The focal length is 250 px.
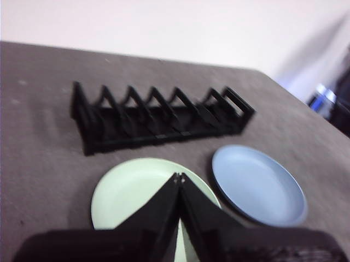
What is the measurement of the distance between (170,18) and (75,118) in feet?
1.61

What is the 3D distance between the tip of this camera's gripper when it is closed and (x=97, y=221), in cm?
24.4

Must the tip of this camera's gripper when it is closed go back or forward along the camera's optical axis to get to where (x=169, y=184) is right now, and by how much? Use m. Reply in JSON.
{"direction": "back", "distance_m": 0.019}

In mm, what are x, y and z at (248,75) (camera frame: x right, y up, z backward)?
(297, 239, -1065)

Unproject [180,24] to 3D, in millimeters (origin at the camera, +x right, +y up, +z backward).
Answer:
(5, 357, -833)

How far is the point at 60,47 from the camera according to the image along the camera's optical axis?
2.291 feet

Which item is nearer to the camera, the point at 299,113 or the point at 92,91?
the point at 92,91

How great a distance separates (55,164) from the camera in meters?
0.40

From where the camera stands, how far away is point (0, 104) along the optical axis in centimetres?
45.4

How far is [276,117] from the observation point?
2.708 ft

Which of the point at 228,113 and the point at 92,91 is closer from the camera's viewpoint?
the point at 92,91

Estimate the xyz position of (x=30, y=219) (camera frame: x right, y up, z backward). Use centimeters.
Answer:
(-19.2, -11.4, -32.0)

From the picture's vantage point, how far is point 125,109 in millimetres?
535

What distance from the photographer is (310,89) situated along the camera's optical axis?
164.3 centimetres

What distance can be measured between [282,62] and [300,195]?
0.94 metres

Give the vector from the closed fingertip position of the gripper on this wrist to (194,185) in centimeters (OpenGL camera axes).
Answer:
(0.7, 0.2, 1.9)

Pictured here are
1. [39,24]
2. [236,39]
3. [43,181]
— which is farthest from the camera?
[236,39]

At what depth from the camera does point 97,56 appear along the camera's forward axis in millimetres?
731

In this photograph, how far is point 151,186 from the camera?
1.379 ft

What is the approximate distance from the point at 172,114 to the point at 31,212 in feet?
0.92

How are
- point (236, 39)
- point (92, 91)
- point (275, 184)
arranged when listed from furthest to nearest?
point (236, 39), point (92, 91), point (275, 184)

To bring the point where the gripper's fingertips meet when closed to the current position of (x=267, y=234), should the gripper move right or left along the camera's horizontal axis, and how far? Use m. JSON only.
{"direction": "right", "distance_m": 0.020}

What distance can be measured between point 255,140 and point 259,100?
28.4cm

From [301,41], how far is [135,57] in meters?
0.88

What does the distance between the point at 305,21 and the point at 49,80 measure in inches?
43.89

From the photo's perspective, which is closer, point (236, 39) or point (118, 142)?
point (118, 142)

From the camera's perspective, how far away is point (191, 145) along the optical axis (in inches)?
21.65
